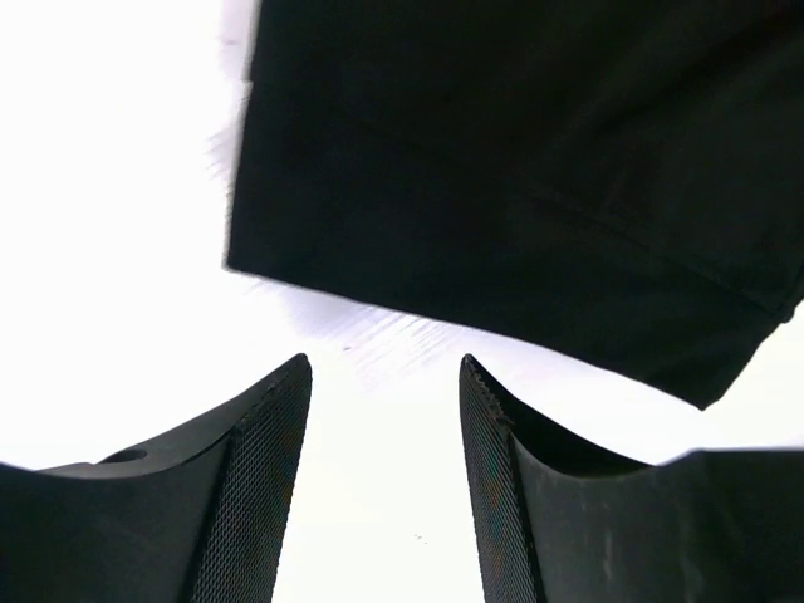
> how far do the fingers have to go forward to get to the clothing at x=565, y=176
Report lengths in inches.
3.5 inches forward.
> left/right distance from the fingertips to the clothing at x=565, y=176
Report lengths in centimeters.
It's 7.3 centimeters right.
